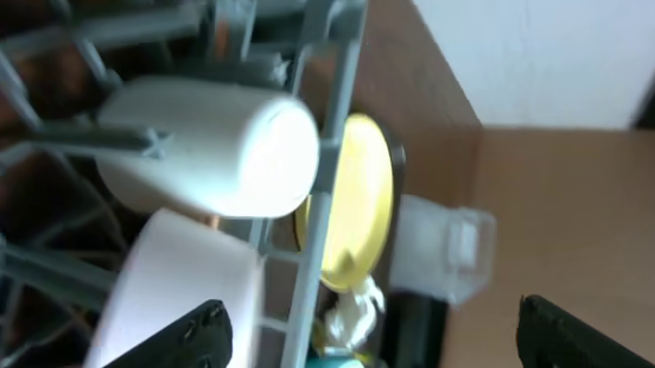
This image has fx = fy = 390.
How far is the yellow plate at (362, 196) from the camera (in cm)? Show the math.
Physical size ~ 19.4 cm
Edge pixels: (348, 290), (375, 122)
Size in the image = sqrt((375 - 348)**2 + (290 - 122)**2) = 170 px
Distance = focal length * physical size / size in the image = 390 * 19.4 / 170 = 44.5 cm
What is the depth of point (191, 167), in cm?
16.0
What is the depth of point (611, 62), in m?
0.655
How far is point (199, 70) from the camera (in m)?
0.214
